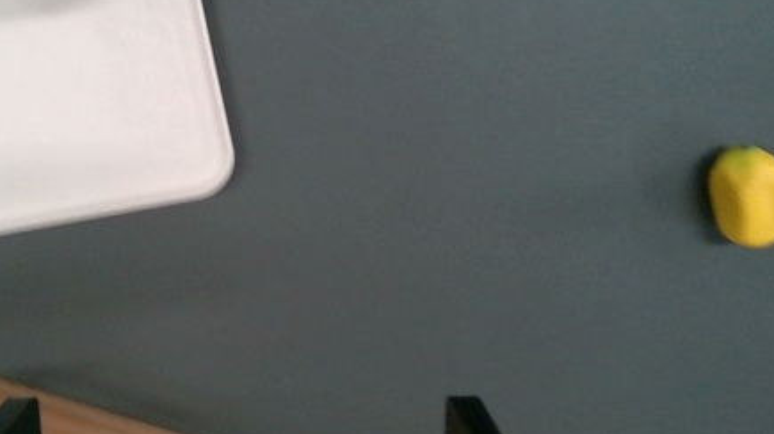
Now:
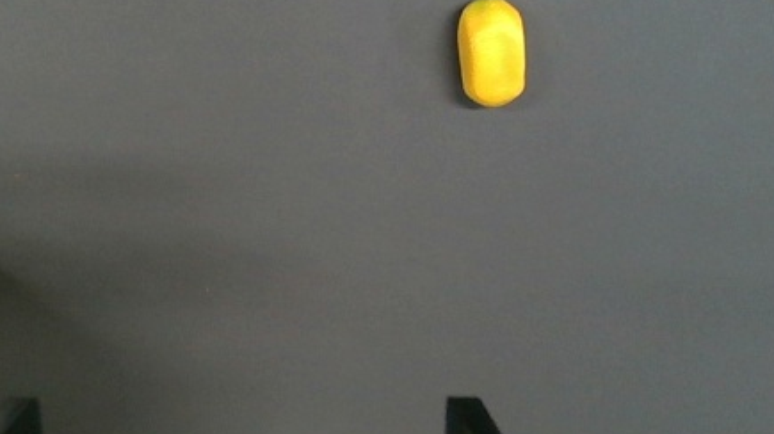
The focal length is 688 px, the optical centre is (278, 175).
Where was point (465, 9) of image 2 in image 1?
[717, 163]
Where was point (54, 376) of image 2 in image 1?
out of view
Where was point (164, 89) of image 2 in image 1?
[425, 280]
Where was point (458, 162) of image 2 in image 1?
[712, 298]
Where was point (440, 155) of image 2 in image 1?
[694, 295]
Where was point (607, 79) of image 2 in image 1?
out of view
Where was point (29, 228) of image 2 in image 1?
[300, 426]
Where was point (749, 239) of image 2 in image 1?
out of view
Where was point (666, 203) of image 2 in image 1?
out of view
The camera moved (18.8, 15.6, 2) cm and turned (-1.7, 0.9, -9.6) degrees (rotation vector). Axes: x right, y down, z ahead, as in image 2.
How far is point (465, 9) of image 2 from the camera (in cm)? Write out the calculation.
Same point in image 1: (717, 163)
Lens distortion: small
Without the rotation = (717, 163) rotated by (1.7, -0.9, 9.6) degrees = (699, 215)
Shift in x = 699 - 465 = 234 px
Pixels from centre = 699 - 278 = 421 px
Depth = (focal length * move right - pixels from centre * move ahead) / shift = (688 * 18.8 - 421 * 2) / 234 = (12934.4 - 842) / 234 = 12092.4 / 234 = 51.7 cm
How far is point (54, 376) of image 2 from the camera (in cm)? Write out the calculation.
Same point in image 1: out of view, so can't triangulate
Estimated depth ~ 63.2 cm
